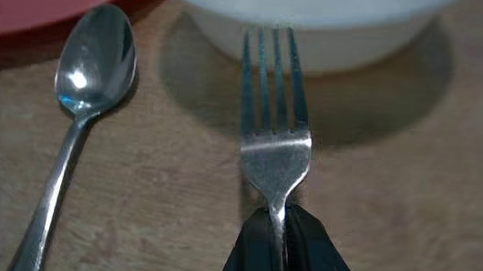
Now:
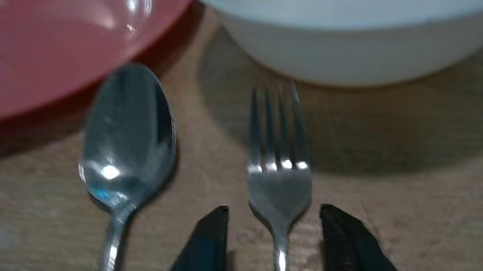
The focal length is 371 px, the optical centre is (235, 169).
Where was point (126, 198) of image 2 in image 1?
[89, 106]
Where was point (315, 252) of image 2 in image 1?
[227, 158]
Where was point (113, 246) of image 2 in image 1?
[73, 142]
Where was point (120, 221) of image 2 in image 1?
[82, 125]
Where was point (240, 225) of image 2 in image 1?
[175, 135]
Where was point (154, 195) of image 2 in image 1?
[112, 110]
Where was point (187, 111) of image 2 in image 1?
[149, 51]
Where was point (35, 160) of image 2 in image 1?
[16, 76]
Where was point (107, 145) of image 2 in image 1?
[77, 65]
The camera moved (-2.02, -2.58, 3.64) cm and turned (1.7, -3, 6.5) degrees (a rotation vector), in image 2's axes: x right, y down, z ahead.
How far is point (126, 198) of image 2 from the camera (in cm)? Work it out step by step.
In image 1: (89, 106)
Lens distortion: small
Corrected for the turn = (89, 106) rotated by (-1.7, 3, -6.5) degrees = (106, 134)
Shift in y = 134 - 198 = -64 px
Pixels from centre = 134 - 169 = -35 px
Depth = (focal length * move down - pixels from centre * move ahead) / shift = (371 * (-2.58) - (-35) * 3.64) / (-64) = (-957.18 - (-127.4)) / (-64) = -829.78 / (-64) = 13.0 cm
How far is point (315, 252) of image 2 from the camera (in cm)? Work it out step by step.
In image 1: (227, 158)
Lens distortion: small
Corrected for the turn = (227, 158) rotated by (-1.7, 3, -6.5) degrees = (246, 169)
Shift in y = 169 - 252 = -83 px
Pixels from centre = 169 - 169 = 0 px
Depth = (focal length * move down - pixels from centre * move ahead) / shift = (371 * (-2.58) - 0 * 3.64) / (-83) = (-957.18 - 0) / (-83) = -957.18 / (-83) = 11.5 cm
